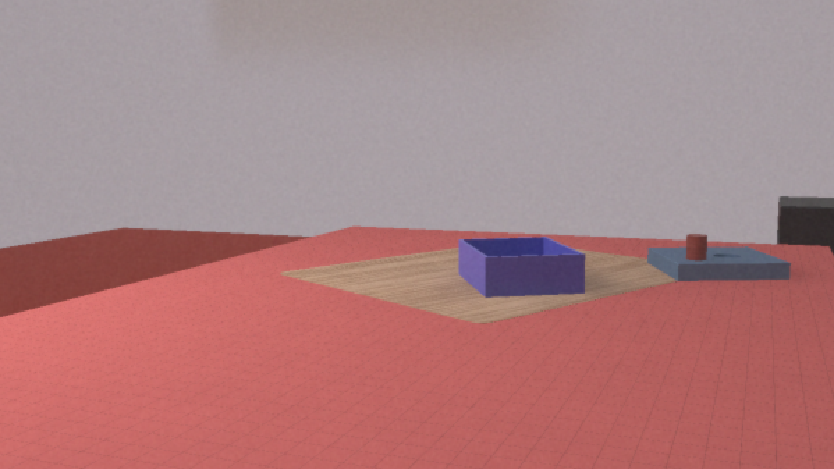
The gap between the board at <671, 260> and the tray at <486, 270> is 12 cm.
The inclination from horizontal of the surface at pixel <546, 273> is 90°.
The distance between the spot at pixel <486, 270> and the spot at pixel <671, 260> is 24 cm.
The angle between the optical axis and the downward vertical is 82°.
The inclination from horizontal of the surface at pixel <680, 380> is 0°.
